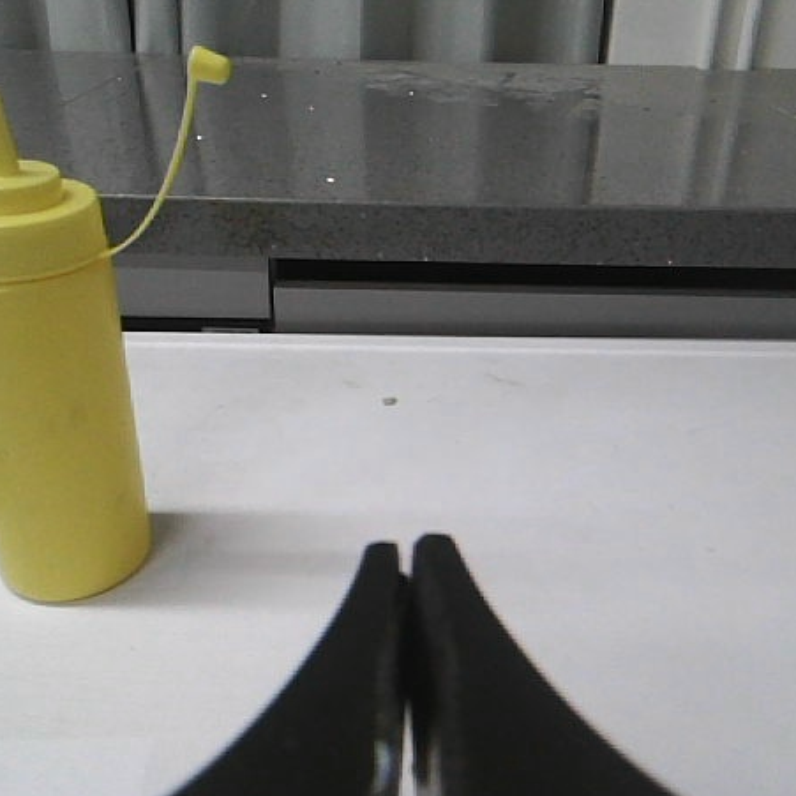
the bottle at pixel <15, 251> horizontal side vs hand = left
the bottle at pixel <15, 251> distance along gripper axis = 18.8cm
